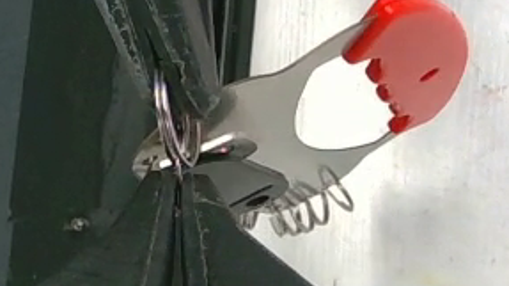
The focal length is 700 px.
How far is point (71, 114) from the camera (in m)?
0.438
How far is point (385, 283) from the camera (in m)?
0.341
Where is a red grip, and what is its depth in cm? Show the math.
Location: (415, 45)
Edges: (372, 80), (460, 23)
Apparent size = √((460 - 372)² + (80 - 23)²) = 105 px
True size ≈ 2.5 cm
Distance from the camera = focal length · true size / apparent size = 700 · 2.5 / 105 = 16.7 cm
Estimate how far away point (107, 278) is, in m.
0.088
